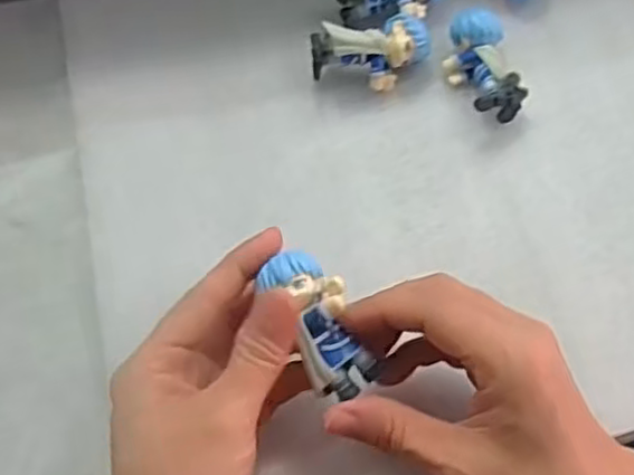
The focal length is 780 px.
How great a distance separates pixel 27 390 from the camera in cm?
36.2

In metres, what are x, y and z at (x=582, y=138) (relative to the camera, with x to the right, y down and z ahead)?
(0.141, -0.053, 0.404)

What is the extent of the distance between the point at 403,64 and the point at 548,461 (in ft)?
0.73

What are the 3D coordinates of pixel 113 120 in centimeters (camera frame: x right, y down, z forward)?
(-10.2, -6.0, 41.4)

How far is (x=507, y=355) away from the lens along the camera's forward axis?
0.903ft

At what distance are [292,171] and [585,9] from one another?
0.644ft

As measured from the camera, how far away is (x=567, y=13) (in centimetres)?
43.5

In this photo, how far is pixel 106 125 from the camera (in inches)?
16.23

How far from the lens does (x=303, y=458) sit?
33.4 centimetres

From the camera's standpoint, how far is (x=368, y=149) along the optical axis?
401mm

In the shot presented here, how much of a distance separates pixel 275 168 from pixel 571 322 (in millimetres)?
164

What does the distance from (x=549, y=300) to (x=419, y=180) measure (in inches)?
3.47

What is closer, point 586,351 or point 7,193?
point 586,351

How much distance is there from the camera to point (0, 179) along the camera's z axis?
0.41 m

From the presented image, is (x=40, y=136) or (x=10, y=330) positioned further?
(x=40, y=136)

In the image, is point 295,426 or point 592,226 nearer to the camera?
point 295,426

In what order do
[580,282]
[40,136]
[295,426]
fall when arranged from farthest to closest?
[40,136], [580,282], [295,426]

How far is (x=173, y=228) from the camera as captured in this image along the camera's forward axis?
15.09 inches

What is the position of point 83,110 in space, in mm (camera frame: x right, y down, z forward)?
(-118, -65, 417)

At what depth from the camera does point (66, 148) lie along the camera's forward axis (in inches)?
16.15

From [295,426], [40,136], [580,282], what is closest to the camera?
[295,426]

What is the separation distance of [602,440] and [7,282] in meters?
0.28

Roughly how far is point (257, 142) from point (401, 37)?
9.2 centimetres
